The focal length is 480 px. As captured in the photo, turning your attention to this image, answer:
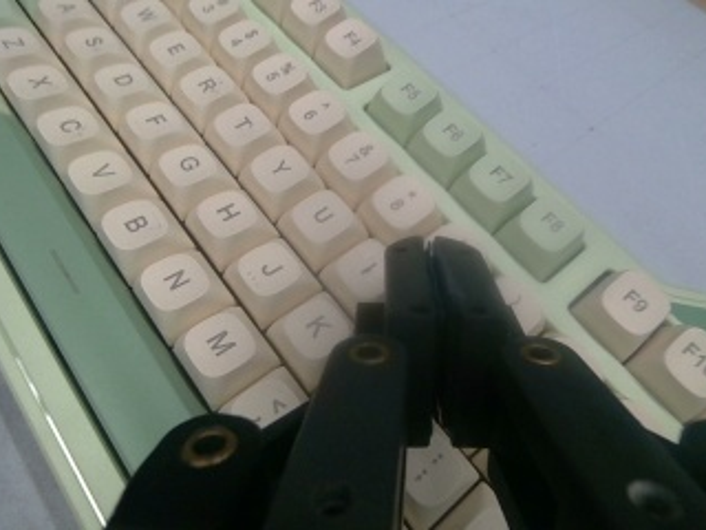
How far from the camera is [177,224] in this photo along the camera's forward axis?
124 millimetres

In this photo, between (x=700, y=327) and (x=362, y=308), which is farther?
(x=700, y=327)

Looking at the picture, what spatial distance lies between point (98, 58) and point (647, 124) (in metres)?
0.216

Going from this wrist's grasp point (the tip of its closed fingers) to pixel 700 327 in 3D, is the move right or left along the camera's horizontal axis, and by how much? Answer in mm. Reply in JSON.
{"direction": "right", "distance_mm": 73}

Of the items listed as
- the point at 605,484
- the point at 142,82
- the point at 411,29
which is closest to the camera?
the point at 605,484

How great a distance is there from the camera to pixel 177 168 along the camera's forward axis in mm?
127

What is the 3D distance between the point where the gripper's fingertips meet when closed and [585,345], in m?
0.041

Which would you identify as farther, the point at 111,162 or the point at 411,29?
the point at 411,29

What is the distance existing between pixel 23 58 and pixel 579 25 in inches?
9.52

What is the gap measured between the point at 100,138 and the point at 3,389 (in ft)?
0.221

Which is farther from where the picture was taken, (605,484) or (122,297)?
(122,297)

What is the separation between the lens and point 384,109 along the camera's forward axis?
0.463 ft

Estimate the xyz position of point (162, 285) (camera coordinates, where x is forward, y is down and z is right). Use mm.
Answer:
(111, 5, -42)

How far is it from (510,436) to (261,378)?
5.6cm

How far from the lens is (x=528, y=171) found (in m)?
0.128

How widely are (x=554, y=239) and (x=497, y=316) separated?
0.056 meters

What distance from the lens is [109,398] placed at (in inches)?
3.90

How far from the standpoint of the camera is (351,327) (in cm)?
11.0

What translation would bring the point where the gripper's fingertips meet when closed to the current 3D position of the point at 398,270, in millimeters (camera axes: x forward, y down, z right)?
(-22, -5, -9)

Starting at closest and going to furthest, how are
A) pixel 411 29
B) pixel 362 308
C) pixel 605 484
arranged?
pixel 605 484 < pixel 362 308 < pixel 411 29

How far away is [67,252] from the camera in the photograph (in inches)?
4.49

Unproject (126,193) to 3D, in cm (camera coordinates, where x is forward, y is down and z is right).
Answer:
(12.3, -1.8, -5.6)

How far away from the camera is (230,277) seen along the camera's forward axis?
4.57 inches

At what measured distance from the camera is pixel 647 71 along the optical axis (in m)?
0.227

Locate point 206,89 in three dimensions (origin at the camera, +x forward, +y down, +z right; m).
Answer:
(0.141, -0.050, -0.042)

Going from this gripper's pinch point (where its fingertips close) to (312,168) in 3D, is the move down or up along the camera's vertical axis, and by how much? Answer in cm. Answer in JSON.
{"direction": "up", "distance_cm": 3.2}

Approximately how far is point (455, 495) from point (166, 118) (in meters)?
0.119
